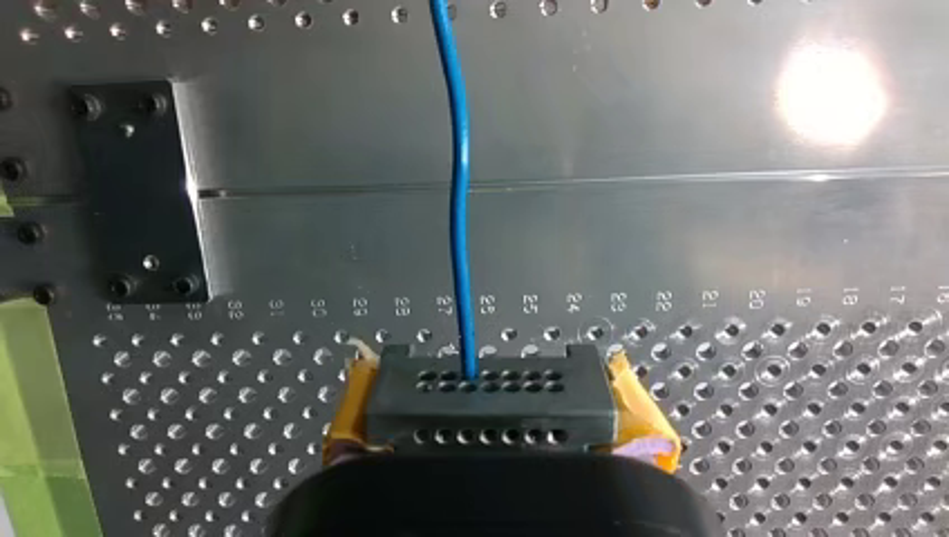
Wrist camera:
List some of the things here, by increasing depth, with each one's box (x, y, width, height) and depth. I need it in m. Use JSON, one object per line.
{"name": "black metal plate", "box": [69, 81, 141, 223], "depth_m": 0.305}
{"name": "green tape", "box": [0, 300, 101, 237], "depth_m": 0.358}

